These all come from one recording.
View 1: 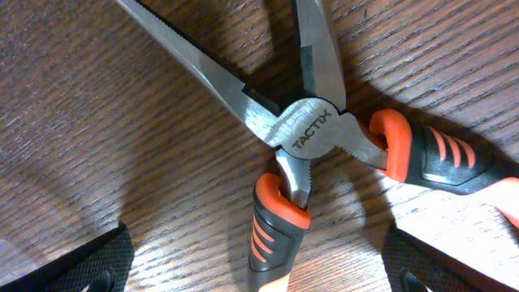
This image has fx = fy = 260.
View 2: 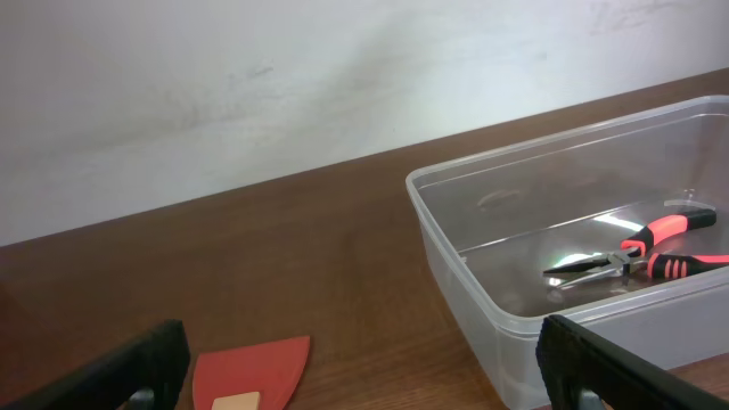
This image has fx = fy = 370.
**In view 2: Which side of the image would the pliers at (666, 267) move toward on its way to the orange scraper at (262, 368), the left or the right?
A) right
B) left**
B)

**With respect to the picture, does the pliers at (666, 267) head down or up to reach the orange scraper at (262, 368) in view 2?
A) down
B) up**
A)

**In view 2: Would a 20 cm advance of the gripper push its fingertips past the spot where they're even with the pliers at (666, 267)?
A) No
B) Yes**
B)

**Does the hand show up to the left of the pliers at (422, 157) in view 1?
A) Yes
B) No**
A)

